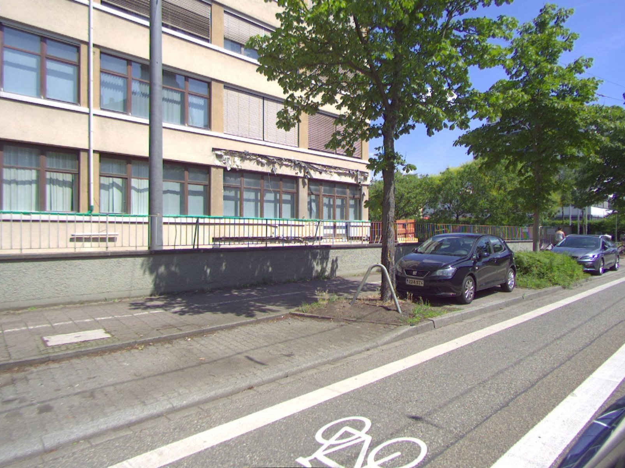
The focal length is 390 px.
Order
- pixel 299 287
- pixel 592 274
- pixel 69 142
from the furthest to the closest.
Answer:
pixel 69 142 > pixel 592 274 > pixel 299 287

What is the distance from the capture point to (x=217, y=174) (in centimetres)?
1930

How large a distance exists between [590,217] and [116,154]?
5963cm

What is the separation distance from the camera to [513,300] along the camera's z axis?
8834mm

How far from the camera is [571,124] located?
11843 mm

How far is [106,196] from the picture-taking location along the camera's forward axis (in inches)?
640

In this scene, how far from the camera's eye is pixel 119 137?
631 inches

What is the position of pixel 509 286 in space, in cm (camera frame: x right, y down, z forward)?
(489, 125, 991)

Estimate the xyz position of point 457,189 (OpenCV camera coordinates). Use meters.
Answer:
(13.16, -3.94, 36.02)

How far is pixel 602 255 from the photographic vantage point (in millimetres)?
14635

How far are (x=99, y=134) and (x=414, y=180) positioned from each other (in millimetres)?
33355

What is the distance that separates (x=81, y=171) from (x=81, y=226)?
6.96 ft

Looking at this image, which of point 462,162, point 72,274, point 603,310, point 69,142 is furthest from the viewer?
point 462,162

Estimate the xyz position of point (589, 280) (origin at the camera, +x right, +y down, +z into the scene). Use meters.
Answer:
(8.86, 1.44, 12.91)

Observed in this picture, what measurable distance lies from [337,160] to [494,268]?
17232mm

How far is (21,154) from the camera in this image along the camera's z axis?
558 inches

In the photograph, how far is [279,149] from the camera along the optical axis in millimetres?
21906

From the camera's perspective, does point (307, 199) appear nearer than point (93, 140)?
No

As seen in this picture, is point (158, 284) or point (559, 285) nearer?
point (158, 284)

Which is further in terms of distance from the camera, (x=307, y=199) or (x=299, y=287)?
(x=307, y=199)

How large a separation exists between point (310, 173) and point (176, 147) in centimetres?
849

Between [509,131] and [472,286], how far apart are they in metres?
6.97

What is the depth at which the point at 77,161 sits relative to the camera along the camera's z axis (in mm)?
15159
